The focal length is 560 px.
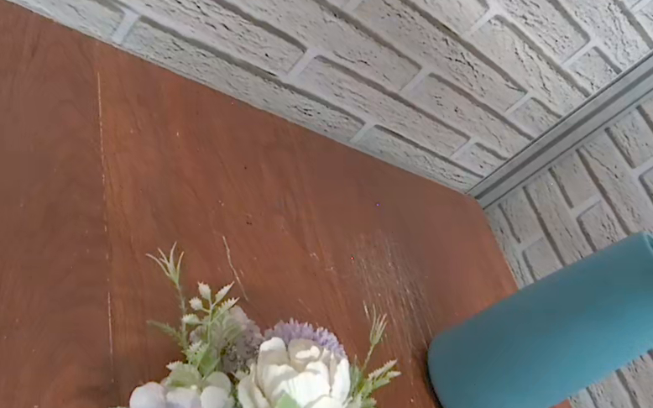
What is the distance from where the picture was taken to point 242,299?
1.372 feet

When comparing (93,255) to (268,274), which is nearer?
(93,255)

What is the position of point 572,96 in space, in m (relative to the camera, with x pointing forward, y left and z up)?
(0.770, -0.337, 0.138)

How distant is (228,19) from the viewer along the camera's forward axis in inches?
20.30

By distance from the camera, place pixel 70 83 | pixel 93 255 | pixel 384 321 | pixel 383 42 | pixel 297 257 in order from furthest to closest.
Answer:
pixel 383 42
pixel 384 321
pixel 297 257
pixel 70 83
pixel 93 255

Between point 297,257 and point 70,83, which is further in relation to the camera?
point 297,257

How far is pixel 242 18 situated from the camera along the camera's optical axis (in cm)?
52.0

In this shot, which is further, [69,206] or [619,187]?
[619,187]

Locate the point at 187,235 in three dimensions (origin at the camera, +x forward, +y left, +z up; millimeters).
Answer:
(413, 101, -22)

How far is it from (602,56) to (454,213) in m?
0.265

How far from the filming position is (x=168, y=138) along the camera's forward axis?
452 mm

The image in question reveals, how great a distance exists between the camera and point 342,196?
1.925 feet

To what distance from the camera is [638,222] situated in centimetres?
73.9

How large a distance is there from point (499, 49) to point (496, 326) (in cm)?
32.2

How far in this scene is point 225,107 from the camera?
52.9 cm

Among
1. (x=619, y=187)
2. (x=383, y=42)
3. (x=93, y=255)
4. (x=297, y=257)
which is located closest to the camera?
(x=93, y=255)

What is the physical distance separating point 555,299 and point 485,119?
0.349m

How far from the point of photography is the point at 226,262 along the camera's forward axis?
16.75 inches

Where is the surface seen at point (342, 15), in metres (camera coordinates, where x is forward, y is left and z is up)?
(0.552, -0.015, 0.172)

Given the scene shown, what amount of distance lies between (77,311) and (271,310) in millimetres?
147

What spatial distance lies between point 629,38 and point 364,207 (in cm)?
40.5

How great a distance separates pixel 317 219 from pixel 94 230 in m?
0.223

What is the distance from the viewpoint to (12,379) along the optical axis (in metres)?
0.284
